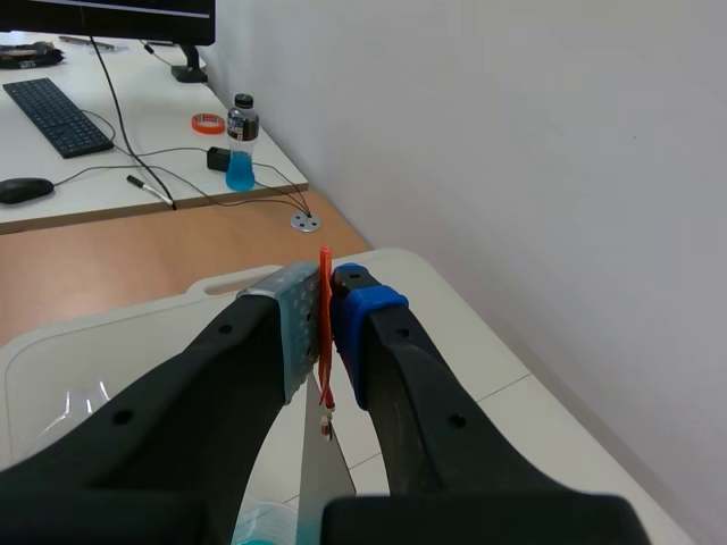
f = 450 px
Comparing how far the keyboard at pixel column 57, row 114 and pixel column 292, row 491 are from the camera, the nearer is pixel column 292, row 491.
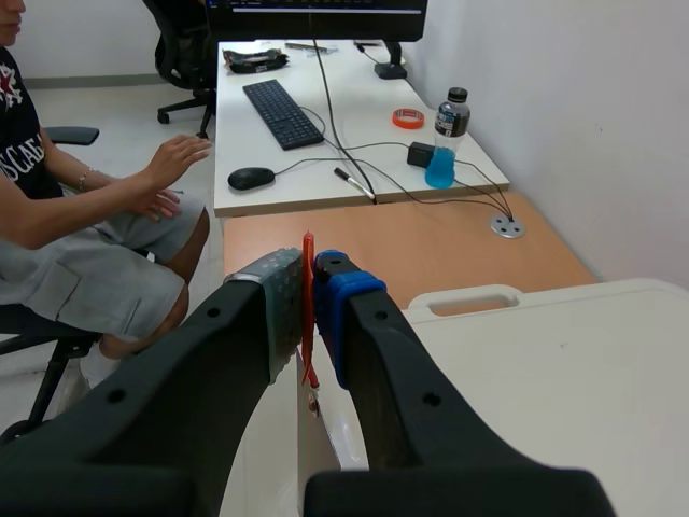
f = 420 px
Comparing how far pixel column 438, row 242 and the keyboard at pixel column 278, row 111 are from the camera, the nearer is pixel column 438, row 242.
